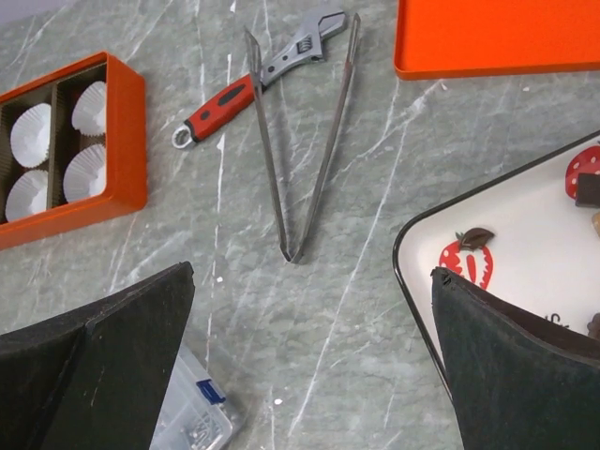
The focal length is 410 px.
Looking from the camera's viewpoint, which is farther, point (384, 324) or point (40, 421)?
point (384, 324)

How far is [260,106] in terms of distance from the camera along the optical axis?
458 mm

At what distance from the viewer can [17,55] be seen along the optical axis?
693 mm

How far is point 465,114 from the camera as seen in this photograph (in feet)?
1.288

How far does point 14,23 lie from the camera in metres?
0.717

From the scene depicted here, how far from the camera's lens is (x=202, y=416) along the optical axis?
0.387 m

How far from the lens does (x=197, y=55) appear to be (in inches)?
21.38

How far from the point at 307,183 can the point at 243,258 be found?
0.354ft

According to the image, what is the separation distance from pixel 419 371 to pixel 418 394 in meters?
0.019

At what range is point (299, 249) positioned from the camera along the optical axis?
42.1cm

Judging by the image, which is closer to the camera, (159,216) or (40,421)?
(40,421)

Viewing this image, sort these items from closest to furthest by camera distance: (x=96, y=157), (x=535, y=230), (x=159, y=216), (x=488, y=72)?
(x=535, y=230), (x=488, y=72), (x=159, y=216), (x=96, y=157)

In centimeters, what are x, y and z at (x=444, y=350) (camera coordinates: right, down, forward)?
(4.7, 4.1, 12.9)

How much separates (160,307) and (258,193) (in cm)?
34.4

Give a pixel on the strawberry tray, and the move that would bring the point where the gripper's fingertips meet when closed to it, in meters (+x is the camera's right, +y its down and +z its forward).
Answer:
[538, 234], offset (0.205, -0.009, 0.193)

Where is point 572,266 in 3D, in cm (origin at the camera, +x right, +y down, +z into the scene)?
(23.0, 3.5, 32.8)

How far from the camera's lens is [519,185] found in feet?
1.156

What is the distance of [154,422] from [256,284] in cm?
31.7
